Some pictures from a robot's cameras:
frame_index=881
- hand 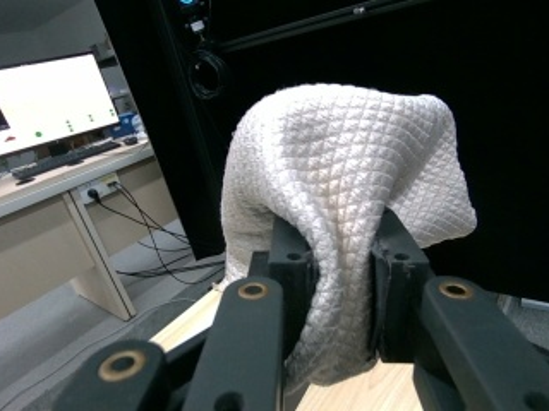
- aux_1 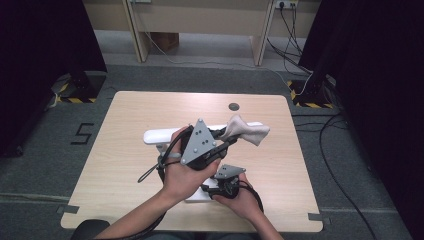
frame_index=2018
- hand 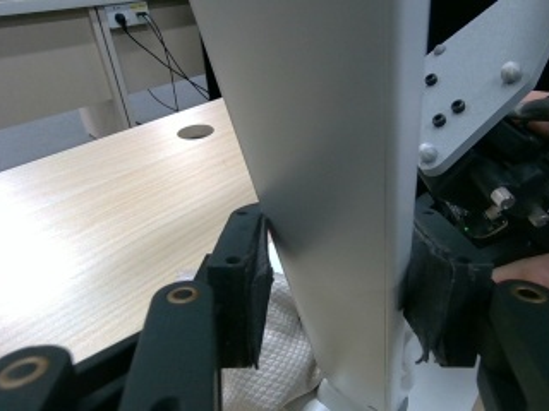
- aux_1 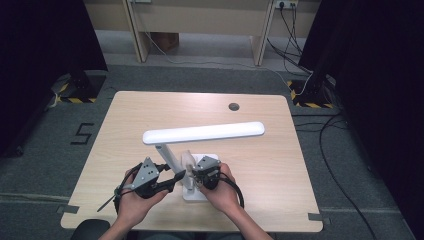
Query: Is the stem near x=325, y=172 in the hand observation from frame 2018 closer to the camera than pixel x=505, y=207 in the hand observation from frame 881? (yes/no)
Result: yes
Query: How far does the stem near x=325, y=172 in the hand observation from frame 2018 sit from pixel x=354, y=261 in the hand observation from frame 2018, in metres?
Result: 0.02 m
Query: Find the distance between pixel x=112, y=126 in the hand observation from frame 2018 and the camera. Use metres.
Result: 1.80 m
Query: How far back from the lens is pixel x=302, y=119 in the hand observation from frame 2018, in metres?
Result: 0.06 m
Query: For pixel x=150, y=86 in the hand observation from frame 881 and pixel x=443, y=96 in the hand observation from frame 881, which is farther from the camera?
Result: pixel x=150, y=86 in the hand observation from frame 881
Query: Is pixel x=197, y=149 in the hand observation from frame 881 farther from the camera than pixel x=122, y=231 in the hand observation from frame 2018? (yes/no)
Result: yes
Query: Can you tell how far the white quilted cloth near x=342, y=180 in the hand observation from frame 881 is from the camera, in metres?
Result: 0.09 m
